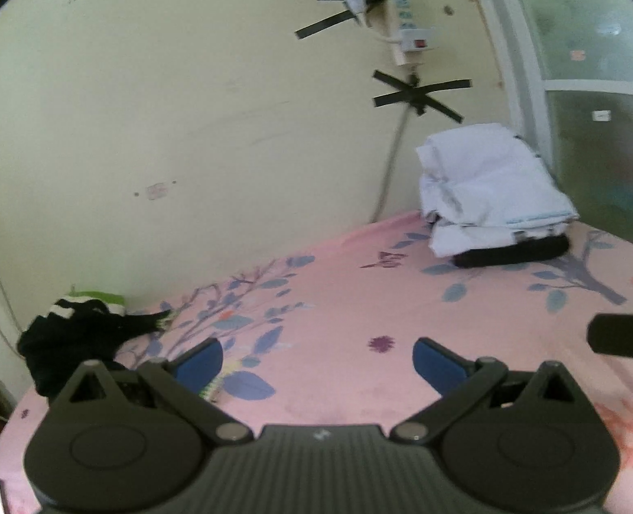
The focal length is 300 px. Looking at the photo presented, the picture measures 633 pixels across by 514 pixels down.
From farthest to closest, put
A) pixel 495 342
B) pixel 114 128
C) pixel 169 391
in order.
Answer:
1. pixel 114 128
2. pixel 495 342
3. pixel 169 391

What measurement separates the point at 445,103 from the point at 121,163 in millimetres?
603

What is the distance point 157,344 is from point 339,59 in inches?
21.62

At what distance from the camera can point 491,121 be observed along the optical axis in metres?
0.53

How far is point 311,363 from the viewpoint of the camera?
295mm

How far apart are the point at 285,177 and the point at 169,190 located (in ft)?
0.66

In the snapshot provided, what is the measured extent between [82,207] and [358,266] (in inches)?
20.11

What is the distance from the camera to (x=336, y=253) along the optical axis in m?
0.54

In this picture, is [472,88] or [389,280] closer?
[389,280]

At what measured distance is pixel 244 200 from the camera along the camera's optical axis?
0.51 meters

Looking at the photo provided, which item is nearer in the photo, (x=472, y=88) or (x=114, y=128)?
(x=114, y=128)

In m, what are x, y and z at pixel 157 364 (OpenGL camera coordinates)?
(-0.053, -0.035, -0.088)

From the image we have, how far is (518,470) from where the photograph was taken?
1.47 inches

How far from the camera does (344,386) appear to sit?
255 mm

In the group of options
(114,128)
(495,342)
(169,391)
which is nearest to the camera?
(169,391)

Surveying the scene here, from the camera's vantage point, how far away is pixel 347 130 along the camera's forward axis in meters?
0.49

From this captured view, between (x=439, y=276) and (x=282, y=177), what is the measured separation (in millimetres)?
298

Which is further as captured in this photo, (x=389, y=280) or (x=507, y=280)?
(x=389, y=280)

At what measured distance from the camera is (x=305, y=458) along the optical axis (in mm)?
50

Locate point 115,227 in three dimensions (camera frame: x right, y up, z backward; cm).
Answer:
(-36.6, 5.9, -47.1)

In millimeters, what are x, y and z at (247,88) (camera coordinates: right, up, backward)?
(-112, 278, -437)

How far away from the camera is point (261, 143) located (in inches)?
18.77

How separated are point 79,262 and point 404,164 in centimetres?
65.9
